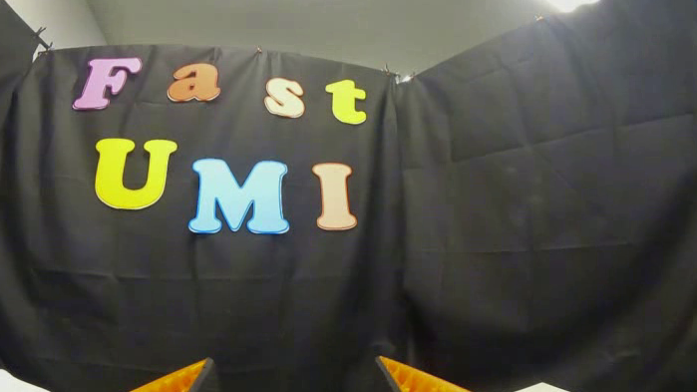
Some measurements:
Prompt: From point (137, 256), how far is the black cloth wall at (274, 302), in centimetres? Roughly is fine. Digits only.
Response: 51

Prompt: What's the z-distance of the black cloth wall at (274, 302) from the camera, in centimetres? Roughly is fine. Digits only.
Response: 104

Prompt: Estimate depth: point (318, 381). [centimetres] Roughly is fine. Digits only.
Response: 101

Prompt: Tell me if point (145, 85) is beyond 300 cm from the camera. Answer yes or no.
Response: no

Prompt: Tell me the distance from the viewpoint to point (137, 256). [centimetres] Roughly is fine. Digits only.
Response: 91

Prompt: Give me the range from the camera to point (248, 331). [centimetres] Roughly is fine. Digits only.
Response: 97

